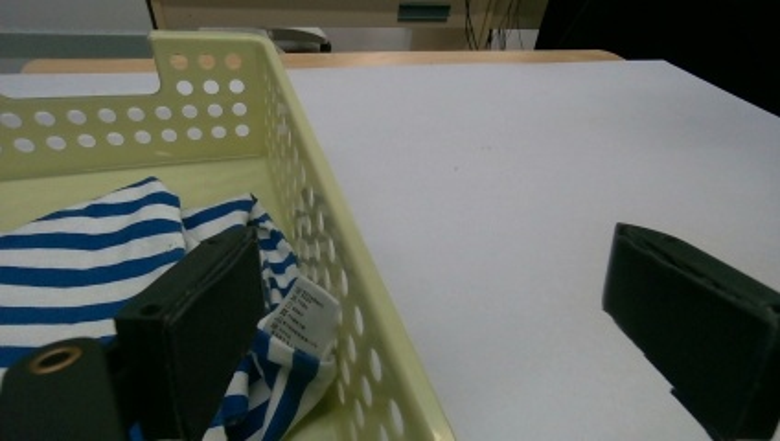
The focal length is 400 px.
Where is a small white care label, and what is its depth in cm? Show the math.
Pixel: (302, 324)
Edges: (291, 346), (325, 291)
Span in pixels = √((325 - 291)² + (346 - 291)²) = 65 px
Real span ≈ 2.3 cm
Distance from the camera = focal length × real span / span in pixels = 400 × 2.3 / 65 = 14.2 cm
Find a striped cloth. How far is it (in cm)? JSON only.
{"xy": [85, 256], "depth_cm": 17.6}
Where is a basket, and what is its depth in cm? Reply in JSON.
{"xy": [216, 135], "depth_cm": 26.7}
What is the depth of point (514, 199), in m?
0.293
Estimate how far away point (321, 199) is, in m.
0.148
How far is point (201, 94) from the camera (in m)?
0.248
